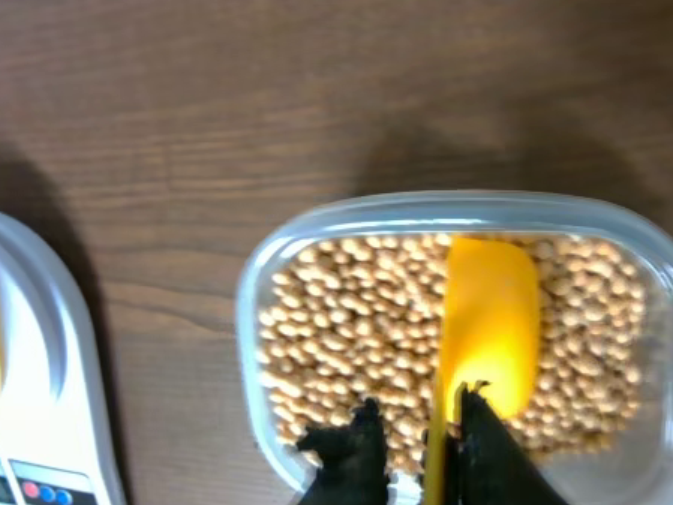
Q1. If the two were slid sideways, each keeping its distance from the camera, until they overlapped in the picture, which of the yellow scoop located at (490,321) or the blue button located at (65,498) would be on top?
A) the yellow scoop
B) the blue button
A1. A) the yellow scoop

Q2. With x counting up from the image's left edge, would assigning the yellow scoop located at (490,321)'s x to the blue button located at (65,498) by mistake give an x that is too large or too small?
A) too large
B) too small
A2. A) too large

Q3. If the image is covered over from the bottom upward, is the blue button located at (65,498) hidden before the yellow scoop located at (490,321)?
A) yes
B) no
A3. A) yes

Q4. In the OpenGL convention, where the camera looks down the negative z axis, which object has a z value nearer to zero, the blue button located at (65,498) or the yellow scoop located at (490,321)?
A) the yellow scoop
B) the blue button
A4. A) the yellow scoop

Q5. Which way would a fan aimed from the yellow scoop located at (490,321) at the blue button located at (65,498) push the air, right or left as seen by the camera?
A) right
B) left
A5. B) left

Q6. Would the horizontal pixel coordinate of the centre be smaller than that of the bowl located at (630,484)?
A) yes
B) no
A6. A) yes

